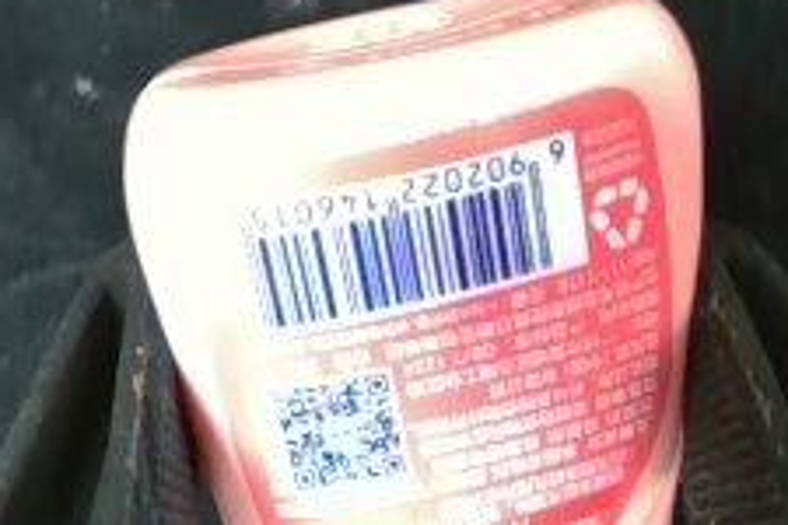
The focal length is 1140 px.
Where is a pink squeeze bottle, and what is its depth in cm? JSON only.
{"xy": [415, 166], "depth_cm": 9.4}
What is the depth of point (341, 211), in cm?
9.5
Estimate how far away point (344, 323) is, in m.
0.098
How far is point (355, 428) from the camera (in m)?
0.102
